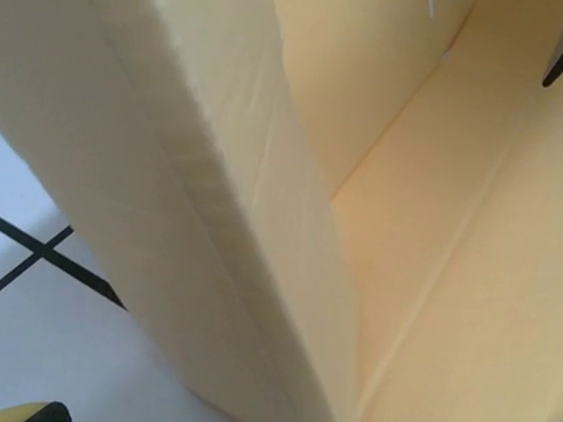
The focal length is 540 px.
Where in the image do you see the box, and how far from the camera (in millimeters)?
[548, 245], 130 millimeters

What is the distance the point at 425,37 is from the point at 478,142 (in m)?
0.049

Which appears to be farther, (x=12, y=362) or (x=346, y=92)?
(x=346, y=92)

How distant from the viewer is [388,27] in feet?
0.557

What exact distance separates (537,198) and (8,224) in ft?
0.522

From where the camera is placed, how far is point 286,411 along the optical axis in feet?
0.302

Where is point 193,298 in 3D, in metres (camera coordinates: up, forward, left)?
(-0.013, 0.083, 0.013)

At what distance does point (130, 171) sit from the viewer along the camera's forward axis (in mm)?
68

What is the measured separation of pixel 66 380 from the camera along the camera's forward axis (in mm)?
130

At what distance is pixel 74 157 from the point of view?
0.073 meters

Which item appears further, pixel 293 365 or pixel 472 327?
pixel 472 327

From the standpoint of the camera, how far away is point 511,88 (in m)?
0.179

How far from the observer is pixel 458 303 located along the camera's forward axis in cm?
12.3

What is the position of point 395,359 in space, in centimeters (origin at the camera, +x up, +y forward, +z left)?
(-3.3, 11.6, -2.5)

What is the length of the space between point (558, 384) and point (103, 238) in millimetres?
92

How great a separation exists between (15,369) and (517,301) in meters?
0.121

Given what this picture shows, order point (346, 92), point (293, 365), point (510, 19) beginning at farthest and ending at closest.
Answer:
point (510, 19), point (346, 92), point (293, 365)

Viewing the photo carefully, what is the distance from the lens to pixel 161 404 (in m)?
0.120
